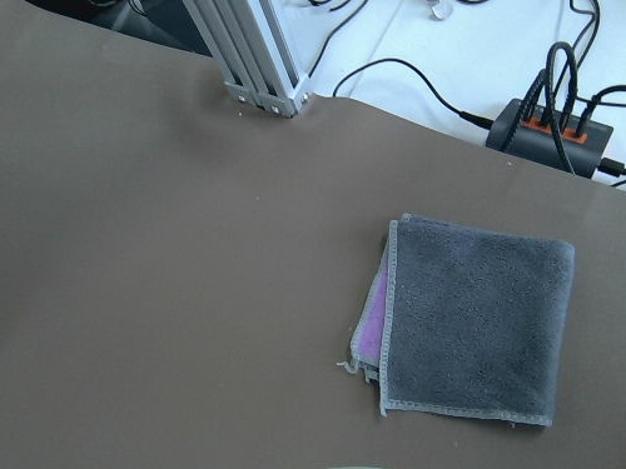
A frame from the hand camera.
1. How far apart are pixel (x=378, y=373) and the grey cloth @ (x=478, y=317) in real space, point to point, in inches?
That's roughly 3.0 in.
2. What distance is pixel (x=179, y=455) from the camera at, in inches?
About 15.6 in.
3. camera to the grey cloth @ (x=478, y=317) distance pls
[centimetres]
I'd say 38.1 cm.
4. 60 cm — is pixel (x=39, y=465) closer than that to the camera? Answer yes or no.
Yes.
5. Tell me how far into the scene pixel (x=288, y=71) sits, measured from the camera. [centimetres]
Around 44.9 cm.
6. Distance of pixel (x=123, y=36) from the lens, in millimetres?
568 mm or so.
